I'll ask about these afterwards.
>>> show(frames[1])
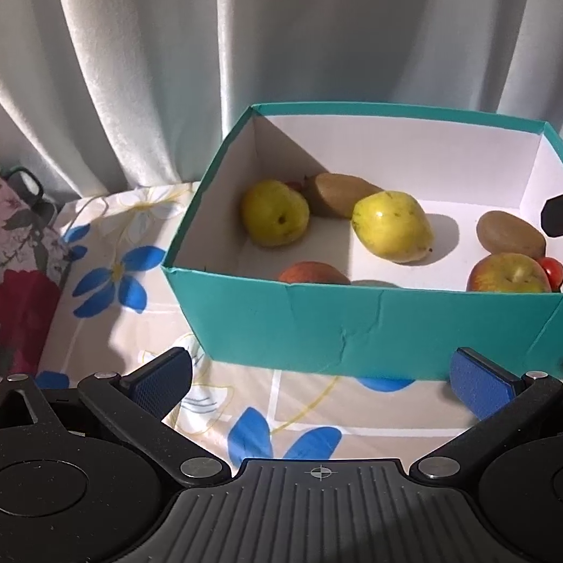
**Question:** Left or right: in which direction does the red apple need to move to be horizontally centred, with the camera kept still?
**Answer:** left

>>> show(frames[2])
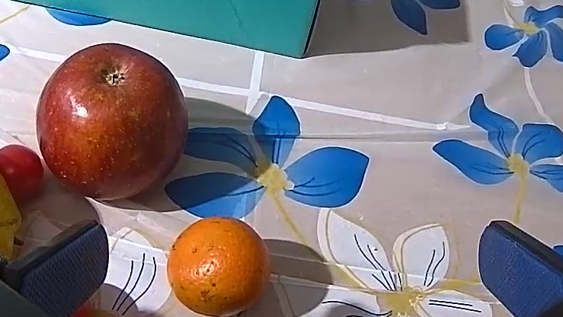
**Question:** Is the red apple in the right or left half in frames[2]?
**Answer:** left

